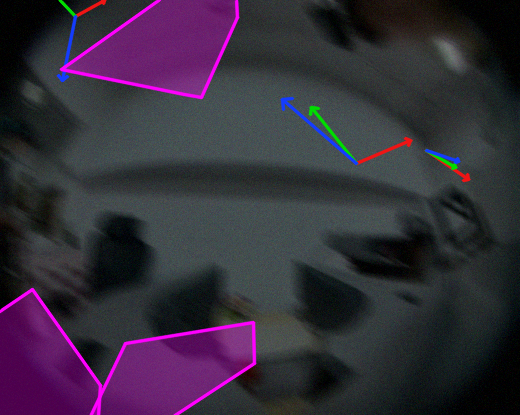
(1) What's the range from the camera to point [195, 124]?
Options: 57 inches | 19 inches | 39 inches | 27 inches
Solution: 27 inches
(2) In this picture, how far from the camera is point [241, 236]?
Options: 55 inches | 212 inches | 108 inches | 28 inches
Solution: 28 inches
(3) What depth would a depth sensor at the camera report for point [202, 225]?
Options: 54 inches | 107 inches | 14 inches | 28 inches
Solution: 28 inches
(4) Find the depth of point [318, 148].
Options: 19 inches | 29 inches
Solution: 29 inches
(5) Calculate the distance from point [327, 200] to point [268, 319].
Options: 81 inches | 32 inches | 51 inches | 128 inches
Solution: 32 inches
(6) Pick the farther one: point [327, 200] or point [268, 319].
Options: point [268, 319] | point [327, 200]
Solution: point [327, 200]
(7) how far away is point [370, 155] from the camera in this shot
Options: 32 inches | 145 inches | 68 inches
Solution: 32 inches
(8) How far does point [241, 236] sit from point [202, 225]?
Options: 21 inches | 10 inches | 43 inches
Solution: 10 inches
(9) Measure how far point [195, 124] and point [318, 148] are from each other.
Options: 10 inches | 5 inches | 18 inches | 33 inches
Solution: 33 inches
